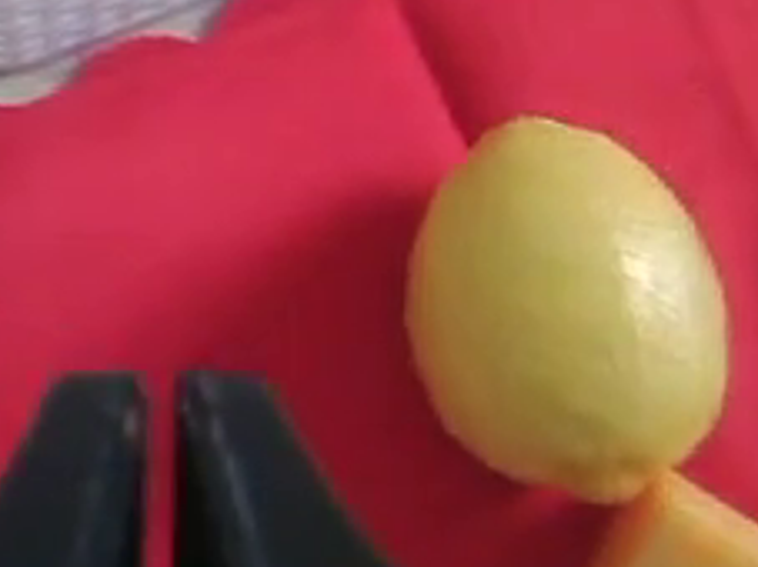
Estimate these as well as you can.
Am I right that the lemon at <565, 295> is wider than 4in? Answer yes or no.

No

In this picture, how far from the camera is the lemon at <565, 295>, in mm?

290

